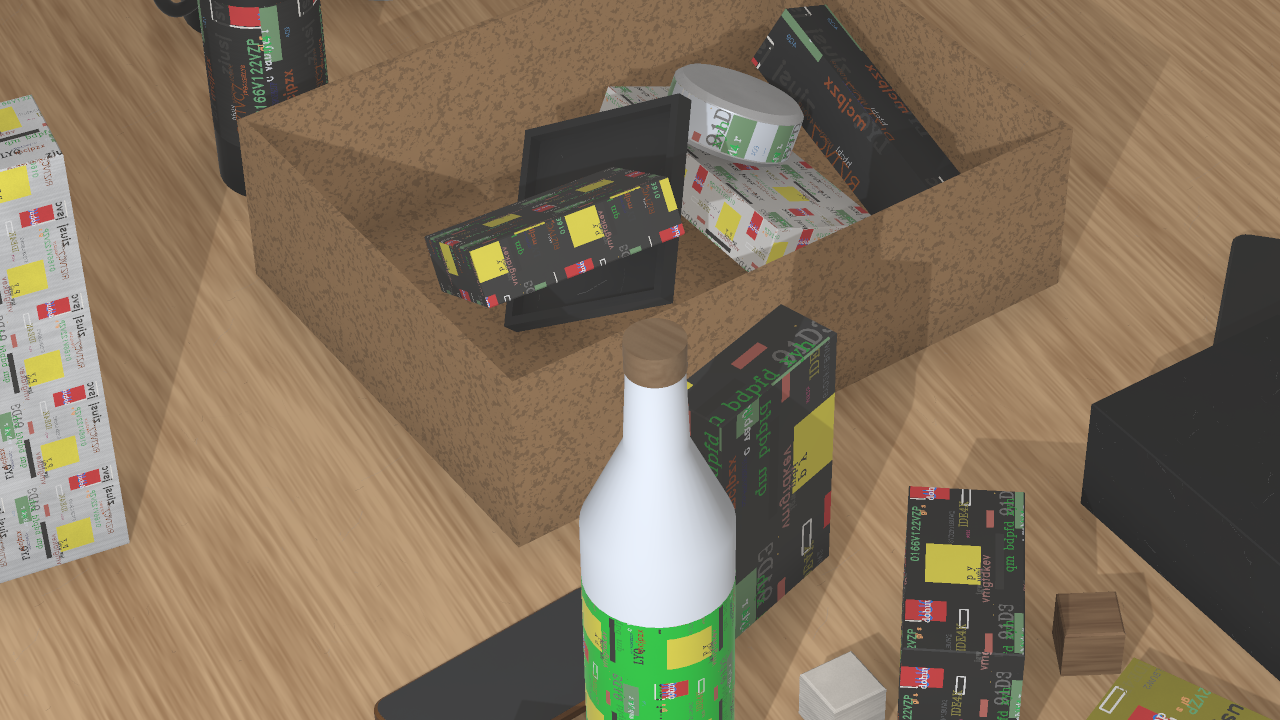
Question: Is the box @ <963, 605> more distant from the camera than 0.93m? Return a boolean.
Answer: true

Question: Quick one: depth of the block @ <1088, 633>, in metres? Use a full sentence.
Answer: The depth at the block @ <1088, 633> is 1.64m.

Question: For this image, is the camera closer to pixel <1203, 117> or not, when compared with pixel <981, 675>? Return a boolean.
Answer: false

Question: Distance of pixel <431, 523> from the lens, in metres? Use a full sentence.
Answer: Pixel <431, 523> appears at a camera distance of 1.76m.

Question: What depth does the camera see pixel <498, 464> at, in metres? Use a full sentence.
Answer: The depth of pixel <498, 464> is 1.72m.

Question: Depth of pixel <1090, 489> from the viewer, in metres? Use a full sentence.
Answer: The photo places pixel <1090, 489> at a depth of 1.75m.

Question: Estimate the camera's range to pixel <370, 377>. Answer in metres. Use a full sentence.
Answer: Pixel <370, 377> appears at a camera distance of 1.84m.

